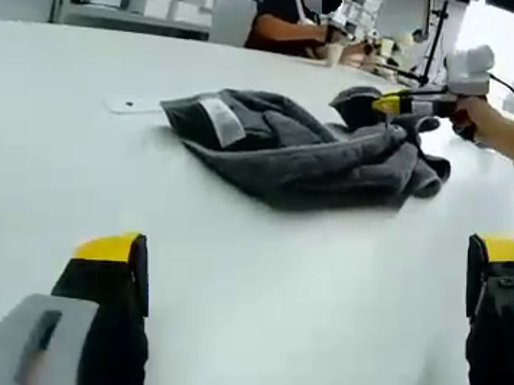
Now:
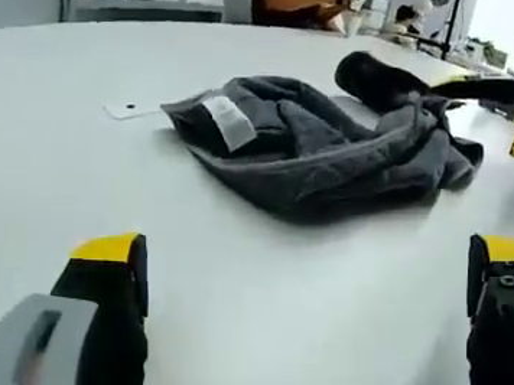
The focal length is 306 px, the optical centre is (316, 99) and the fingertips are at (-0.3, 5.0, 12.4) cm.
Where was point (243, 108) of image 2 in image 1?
[234, 112]
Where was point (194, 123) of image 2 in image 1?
[189, 119]
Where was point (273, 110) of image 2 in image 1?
[260, 118]
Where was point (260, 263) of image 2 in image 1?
[251, 250]
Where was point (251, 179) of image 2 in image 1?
[241, 167]
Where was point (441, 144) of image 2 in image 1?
[409, 155]
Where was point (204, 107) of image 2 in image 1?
[201, 105]
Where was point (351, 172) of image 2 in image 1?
[329, 164]
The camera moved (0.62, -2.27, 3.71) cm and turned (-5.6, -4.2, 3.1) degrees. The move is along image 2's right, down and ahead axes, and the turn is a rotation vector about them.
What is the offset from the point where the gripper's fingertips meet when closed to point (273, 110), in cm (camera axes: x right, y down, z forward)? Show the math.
Same point in image 1: (260, 118)
Lens distortion: small
With the camera's turn undone = (260, 118) rotated by (5.6, 4.2, -3.1) degrees = (283, 90)
Disparity in y = 90 - 110 = -20 px
Pixels from centre = 90 - 99 = -9 px
Depth = (focal length * move down - pixels from centre * move ahead) / disparity = (306 * (-2.27) - (-9) * 3.71) / (-20) = (-694.62 - (-33.39)) / (-20) = -661.23 / (-20) = 33.1 cm
Right of the camera = (x - centre x) * depth / focal length = (273 - 316) * 33.1 / 306 = -4.7 cm
Down from the camera = (y - centre y) * depth / focal length = (110 - 99) * 33.1 / 306 = 1.2 cm
From the fingertips = (right, down, depth) - fingertips = (-4.7, 1.2, 33.1) - (-0.3, 5.0, 12.4) = (-4.4, -3.8, 20.7) cm
Would closing now pinch that exact spot? no
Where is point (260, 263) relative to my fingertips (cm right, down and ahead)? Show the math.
Same point in image 1: (251, 250)
Lens distortion: too large to triangulate
Depth by eye ≈ 16.5 cm
Right of the camera ≈ -3.4 cm
Down from the camera ≈ 10.0 cm
From the fingertips = (right, down, depth) - fingertips = (-3.4, 10.0, 16.5) - (-0.3, 5.0, 12.4) = (-3.1, 5.0, 4.1) cm
Would closing now pinch that exact spot? no
